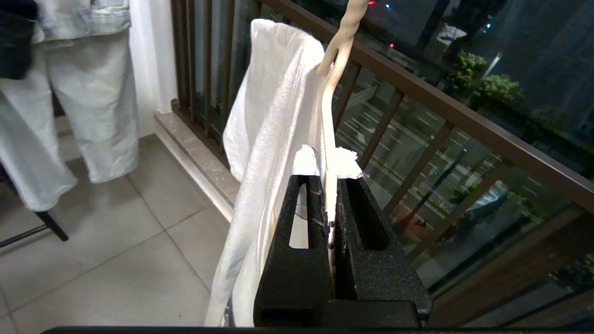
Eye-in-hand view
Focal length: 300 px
Is pixel (221, 118) farther from the camera than pixel (28, 51), or is it the other way around? -> Pixel (221, 118)
what depth is pixel (27, 53) at -> Around 624 mm
